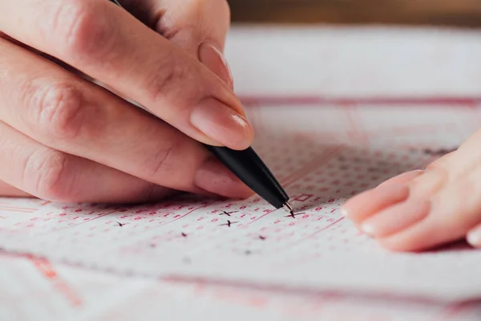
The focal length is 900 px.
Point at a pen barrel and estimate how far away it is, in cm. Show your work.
Pixel: (252, 173)
Edge pixels: (206, 145), (286, 201)
Size in pixels = √((286 − 206)² + (201 − 145)²) = 98 px
True size ≈ 2.2 cm
Distance from the camera = focal length × true size ÷ size in pixels = 900 × 2.2 ÷ 98 = 20.2 cm
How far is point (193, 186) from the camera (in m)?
0.212
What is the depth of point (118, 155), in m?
0.202
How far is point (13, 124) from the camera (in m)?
0.206
